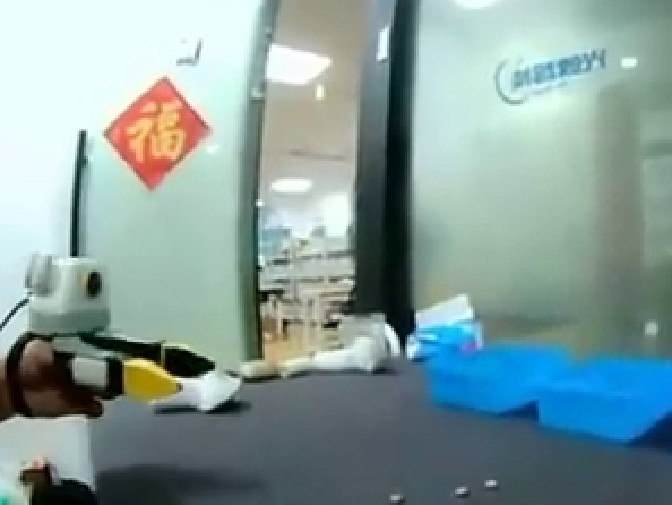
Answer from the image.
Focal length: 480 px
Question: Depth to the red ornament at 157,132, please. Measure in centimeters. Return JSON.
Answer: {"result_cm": 178.3}

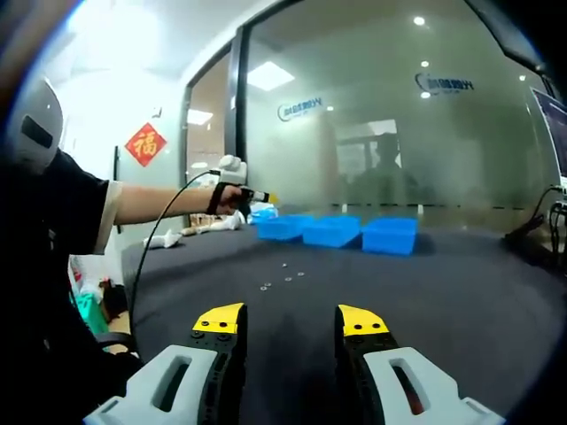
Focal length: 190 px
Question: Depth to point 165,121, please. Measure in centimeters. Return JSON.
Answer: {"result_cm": 136.3}

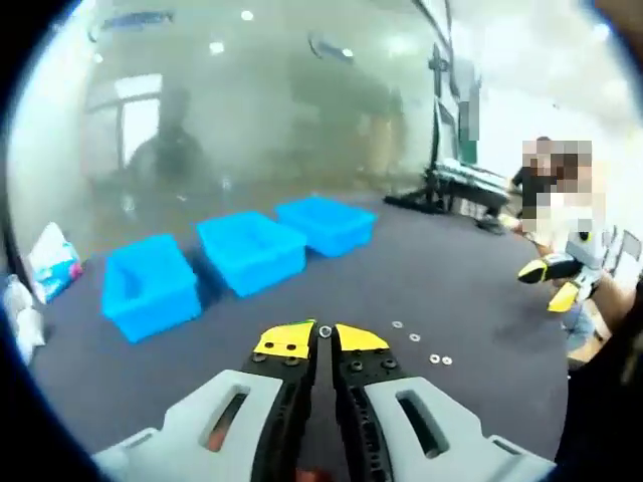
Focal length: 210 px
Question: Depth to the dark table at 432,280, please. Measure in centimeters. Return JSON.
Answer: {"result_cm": 29.3}

